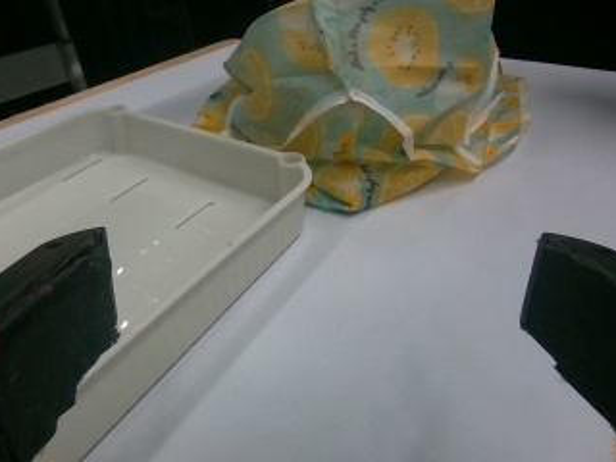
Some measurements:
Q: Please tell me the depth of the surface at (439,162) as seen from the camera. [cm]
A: Approximately 29.1 centimeters.
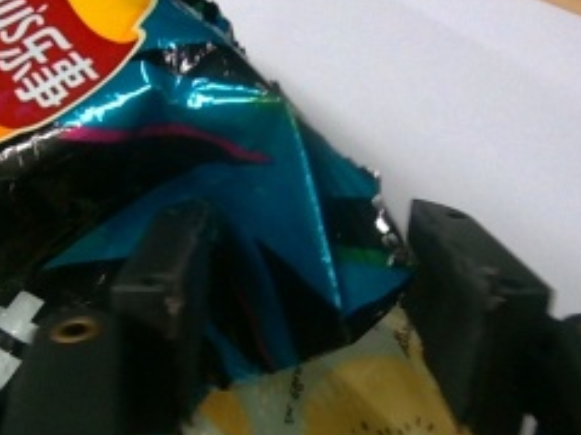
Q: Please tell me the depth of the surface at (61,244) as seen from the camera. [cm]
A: Approximately 7.9 centimeters.
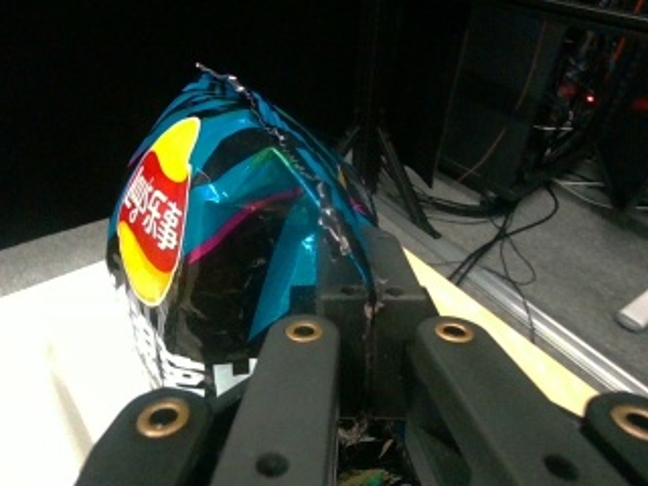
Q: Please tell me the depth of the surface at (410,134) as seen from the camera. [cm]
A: Approximately 148.8 centimeters.
